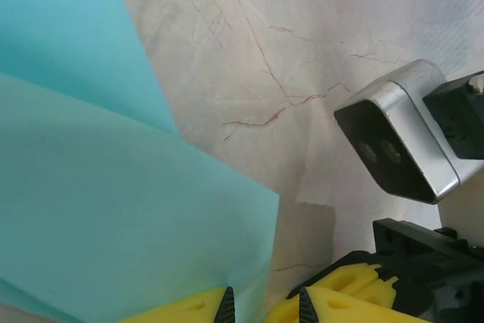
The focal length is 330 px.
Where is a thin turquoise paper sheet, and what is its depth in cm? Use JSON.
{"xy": [121, 223], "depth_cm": 7.8}
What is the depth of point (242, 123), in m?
0.111
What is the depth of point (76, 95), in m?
0.074
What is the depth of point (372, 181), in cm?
18.2
